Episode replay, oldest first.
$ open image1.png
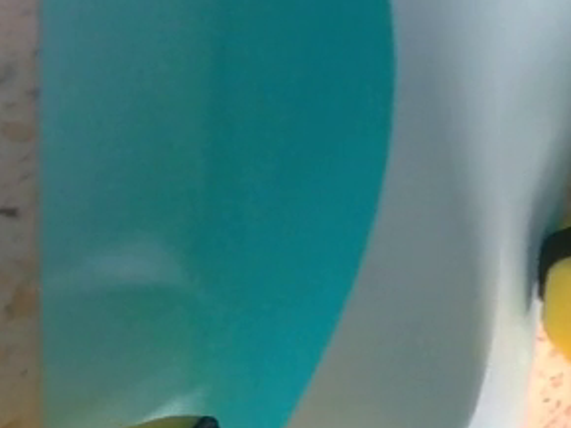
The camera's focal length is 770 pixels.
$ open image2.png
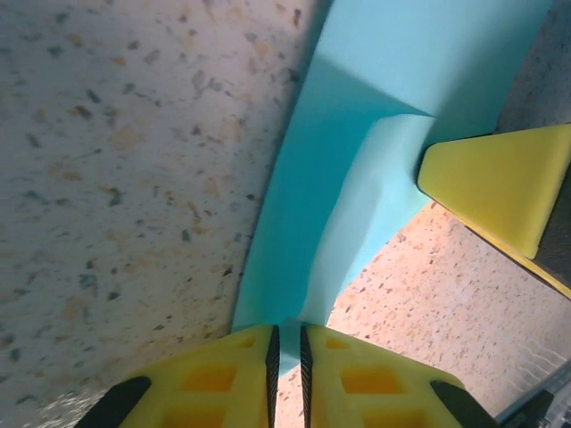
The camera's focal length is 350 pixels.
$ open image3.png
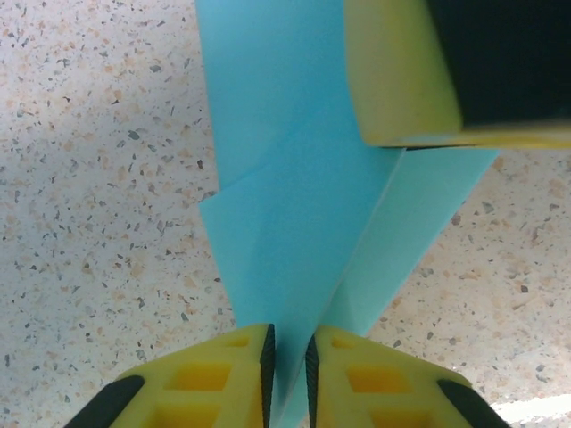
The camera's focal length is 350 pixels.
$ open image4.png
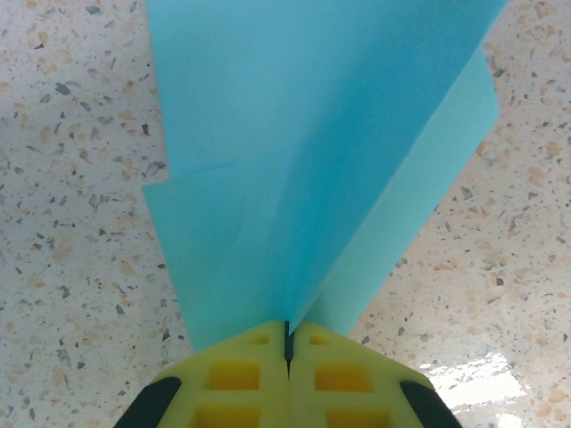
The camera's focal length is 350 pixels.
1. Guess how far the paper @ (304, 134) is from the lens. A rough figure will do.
The camera sees the paper @ (304, 134) at a depth of 10 cm.
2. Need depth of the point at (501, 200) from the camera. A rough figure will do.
In this image, the depth of the point at (501, 200) is roughly 10 cm.
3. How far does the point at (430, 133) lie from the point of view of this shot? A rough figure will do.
The range from the camera to the point at (430, 133) is 10 cm.
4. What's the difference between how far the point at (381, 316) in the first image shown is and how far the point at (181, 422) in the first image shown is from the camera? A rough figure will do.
The front-to-back separation from the point at (181, 422) in the first image shown back to the point at (381, 316) in the first image shown is 4 cm.
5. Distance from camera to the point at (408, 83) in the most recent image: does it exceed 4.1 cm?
Yep
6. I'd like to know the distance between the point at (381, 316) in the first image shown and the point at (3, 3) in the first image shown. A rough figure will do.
As the crow flies, the point at (381, 316) in the first image shown to the point at (3, 3) in the first image shown is 7 cm.
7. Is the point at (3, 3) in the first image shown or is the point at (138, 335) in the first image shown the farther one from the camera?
In terms of distance to the camera, between the point at (3, 3) in the first image shown and the point at (138, 335) in the first image shown the larger belongs to the point at (138, 335) in the first image shown.
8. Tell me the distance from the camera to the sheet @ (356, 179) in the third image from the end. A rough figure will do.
The scene depth at the sheet @ (356, 179) in the third image from the end is 10 cm.
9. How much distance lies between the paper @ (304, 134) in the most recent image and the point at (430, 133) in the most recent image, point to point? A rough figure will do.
The vector from the paper @ (304, 134) in the most recent image to the point at (430, 133) in the most recent image has a length of 4 cm.
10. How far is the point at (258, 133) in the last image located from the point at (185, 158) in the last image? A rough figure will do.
Measured point to point, the point at (258, 133) in the last image and the point at (185, 158) in the last image are 2 cm apart.
